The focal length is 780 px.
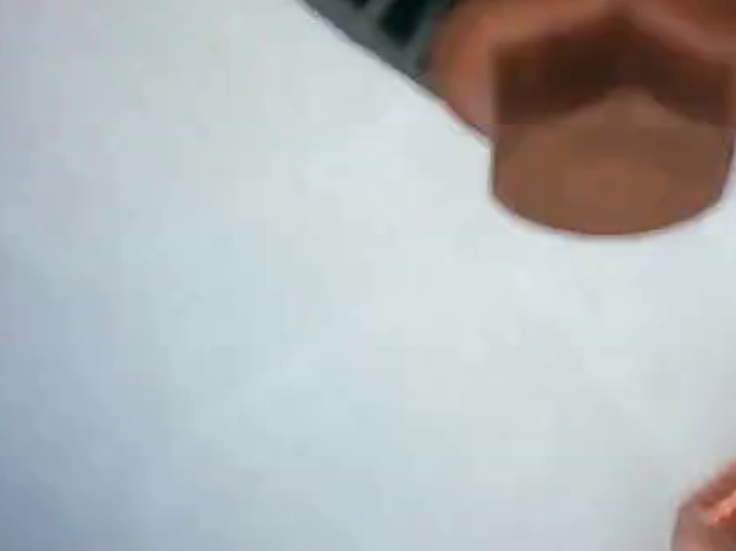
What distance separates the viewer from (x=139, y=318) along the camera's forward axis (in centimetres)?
21.7

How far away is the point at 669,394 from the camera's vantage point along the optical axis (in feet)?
0.687

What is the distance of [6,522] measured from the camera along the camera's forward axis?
24.6 cm

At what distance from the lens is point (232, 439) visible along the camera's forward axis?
0.747ft

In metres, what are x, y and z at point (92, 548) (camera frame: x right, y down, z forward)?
(-0.085, 0.085, 0.246)

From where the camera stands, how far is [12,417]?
0.232 metres

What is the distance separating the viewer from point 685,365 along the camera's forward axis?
0.675ft

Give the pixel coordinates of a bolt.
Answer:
(612, 102)

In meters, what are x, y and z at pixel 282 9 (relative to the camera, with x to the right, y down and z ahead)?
(-0.020, -0.062, 0.185)

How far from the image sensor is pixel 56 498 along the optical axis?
24.0cm

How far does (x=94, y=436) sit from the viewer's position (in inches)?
9.11
